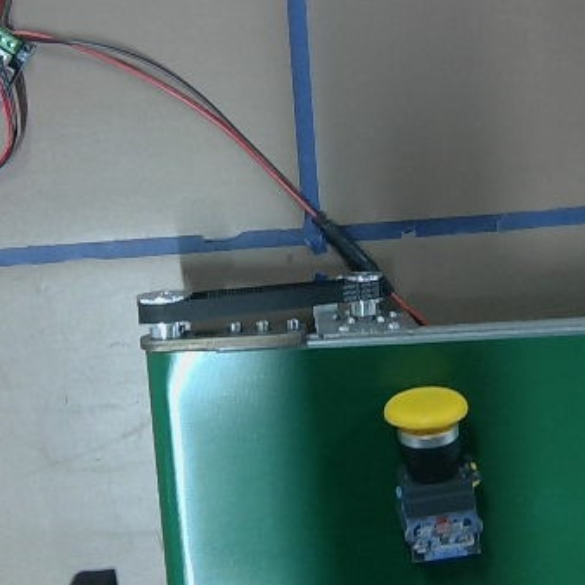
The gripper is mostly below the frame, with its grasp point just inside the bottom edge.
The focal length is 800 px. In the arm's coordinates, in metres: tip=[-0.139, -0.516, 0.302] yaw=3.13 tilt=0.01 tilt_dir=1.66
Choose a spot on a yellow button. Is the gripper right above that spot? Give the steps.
Yellow button: at (431, 409)
Going straight down, the gripper lands at: (324, 355)
Error right in the picture ≈ 0.050 m
Error up in the picture ≈ -0.024 m
Picture right, in the arm's axes = (cos(yaw), sin(yaw)) = (cos(3.13), sin(3.13)) = (-1.000, 0.012)
Picture up, in the arm's axes = (-sin(yaw), cos(yaw)) = (-0.012, -1.000)
Move = error right × picture right + error up × picture up = 0.050 × (-1.000, 0.012) + (-0.024) × (-0.012, -1.000) = (-0.050, 0.025) m
Goal = tip + move = (-0.139, -0.516) + (-0.050, 0.025) = (-0.189, -0.491) m
Length of the move = √((-0.050)² + 0.025²) = 0.056 m
Lined up (within 0.02 m)? 0.056 ≥ 0.02, so no
